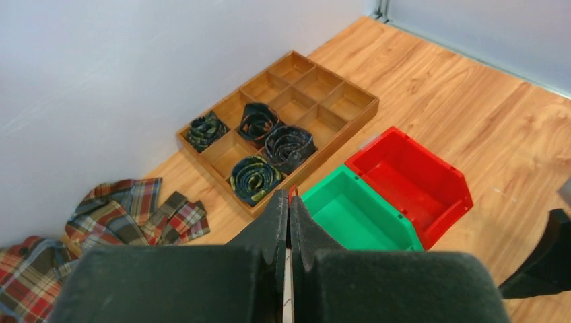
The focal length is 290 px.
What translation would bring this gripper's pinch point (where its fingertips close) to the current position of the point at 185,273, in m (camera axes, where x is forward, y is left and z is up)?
(-0.117, 0.011, 0.006)

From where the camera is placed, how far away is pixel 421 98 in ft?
2.105

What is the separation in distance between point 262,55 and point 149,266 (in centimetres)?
68.1

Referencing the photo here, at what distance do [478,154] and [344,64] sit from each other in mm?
371

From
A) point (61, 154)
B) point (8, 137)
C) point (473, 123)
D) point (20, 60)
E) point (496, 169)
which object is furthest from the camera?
point (473, 123)

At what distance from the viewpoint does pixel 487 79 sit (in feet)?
2.124

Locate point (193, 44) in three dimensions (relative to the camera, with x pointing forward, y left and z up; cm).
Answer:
(53.1, 17.8, 22.0)

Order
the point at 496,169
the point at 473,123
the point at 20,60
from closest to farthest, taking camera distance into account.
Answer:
the point at 20,60
the point at 496,169
the point at 473,123

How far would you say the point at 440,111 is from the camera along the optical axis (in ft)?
2.022

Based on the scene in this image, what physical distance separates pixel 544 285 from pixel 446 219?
151mm

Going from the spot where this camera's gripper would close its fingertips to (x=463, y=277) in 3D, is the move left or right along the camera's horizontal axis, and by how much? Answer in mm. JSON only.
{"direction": "right", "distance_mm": 20}

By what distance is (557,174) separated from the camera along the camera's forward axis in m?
0.508

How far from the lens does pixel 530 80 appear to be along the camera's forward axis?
69.5cm

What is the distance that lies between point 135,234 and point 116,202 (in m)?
0.095

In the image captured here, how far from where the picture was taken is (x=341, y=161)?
22.78 inches

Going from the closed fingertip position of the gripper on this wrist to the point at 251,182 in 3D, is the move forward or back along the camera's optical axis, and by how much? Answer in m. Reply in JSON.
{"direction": "forward", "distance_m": 0.383}

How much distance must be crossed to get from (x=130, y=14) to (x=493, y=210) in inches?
26.08

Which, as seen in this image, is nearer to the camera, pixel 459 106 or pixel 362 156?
pixel 362 156

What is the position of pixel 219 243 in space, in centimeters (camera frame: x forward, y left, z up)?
(51.6, 12.7, -14.1)

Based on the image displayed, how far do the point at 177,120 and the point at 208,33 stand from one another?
18.5 centimetres

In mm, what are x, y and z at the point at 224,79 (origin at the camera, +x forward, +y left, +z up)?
(625, 142, 184)

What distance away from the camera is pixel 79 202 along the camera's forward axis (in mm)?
547

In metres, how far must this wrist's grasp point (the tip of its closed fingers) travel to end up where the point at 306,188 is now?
0.406

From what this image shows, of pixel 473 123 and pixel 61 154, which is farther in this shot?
pixel 473 123

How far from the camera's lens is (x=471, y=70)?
0.669 m

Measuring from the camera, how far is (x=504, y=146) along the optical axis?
55.1 centimetres

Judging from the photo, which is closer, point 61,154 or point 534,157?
point 61,154
